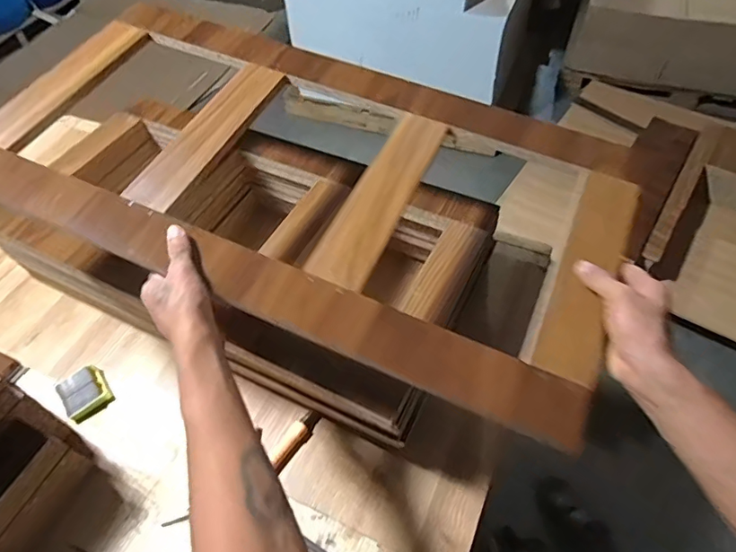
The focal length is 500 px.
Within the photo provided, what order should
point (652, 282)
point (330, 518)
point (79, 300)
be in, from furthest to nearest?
point (79, 300)
point (330, 518)
point (652, 282)

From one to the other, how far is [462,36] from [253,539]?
222.6 centimetres

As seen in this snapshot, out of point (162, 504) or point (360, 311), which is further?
point (162, 504)

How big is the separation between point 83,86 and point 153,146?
30.8cm

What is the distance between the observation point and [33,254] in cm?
79.4

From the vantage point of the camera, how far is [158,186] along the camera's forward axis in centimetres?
57.4

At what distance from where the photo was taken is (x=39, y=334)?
85.3 cm

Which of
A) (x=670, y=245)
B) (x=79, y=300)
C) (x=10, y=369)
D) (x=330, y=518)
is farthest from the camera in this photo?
(x=670, y=245)

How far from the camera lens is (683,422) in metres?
0.427

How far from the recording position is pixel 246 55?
2.301 ft

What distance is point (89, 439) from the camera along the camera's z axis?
0.734 meters

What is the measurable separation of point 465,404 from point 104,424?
0.587 metres

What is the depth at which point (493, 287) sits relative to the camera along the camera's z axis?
89.6 cm

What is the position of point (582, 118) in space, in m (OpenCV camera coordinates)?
(1.052, -0.776, 2.491)

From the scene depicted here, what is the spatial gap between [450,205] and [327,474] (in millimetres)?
438

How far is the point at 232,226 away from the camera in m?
0.958

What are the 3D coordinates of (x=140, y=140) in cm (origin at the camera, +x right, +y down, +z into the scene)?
(-45.6, -27.0, 99.7)

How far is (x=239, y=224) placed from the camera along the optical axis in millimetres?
963

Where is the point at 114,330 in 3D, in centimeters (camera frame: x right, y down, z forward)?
(-43.7, 9.5, 85.4)

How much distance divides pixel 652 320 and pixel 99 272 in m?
0.695

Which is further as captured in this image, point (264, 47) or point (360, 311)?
point (264, 47)

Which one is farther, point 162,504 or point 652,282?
point 162,504

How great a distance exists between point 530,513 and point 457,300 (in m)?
0.994
